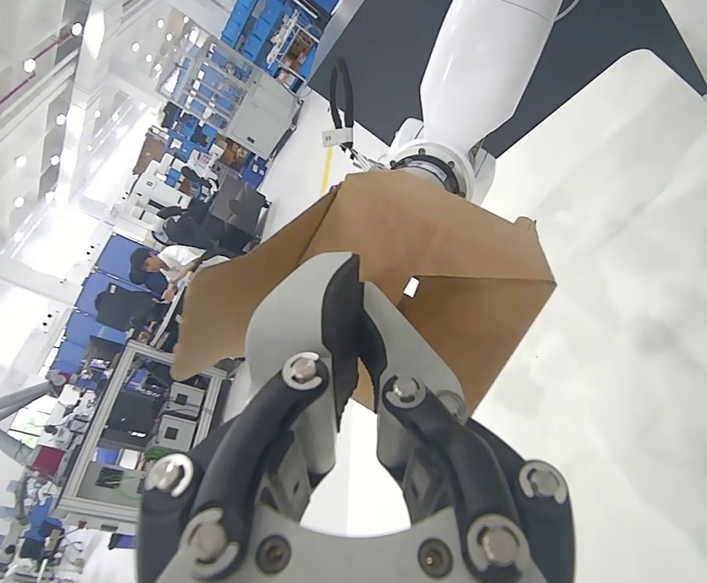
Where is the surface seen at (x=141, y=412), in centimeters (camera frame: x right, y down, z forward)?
(-179.2, 102.4, 316.3)

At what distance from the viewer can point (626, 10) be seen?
84.8 centimetres

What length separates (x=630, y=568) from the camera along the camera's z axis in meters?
0.275

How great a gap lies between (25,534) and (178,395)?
440.8 centimetres

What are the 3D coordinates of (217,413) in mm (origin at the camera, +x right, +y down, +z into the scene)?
(-1166, 1043, 3233)

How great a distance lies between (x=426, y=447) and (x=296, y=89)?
6515mm

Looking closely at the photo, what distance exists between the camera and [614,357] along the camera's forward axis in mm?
349

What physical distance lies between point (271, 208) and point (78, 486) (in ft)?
11.524

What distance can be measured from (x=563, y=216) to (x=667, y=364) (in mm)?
212

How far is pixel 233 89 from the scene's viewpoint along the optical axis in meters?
5.383

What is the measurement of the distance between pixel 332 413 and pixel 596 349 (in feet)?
1.206

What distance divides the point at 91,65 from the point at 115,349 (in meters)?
5.535

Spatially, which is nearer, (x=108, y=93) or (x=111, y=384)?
(x=111, y=384)

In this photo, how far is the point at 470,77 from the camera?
1.007ft

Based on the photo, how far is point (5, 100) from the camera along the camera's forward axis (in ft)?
17.403

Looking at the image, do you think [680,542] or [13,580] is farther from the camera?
[13,580]

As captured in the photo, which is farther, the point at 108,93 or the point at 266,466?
the point at 108,93

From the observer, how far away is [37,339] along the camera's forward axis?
18.538 ft

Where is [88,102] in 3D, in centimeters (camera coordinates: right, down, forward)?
(-446.3, -318.2, 616.2)

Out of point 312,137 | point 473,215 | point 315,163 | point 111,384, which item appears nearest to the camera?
point 473,215

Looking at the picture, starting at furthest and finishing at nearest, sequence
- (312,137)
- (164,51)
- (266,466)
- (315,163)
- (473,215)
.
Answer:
(164,51) → (312,137) → (315,163) → (473,215) → (266,466)

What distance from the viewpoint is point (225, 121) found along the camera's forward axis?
5484 millimetres

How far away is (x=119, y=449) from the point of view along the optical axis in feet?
9.878
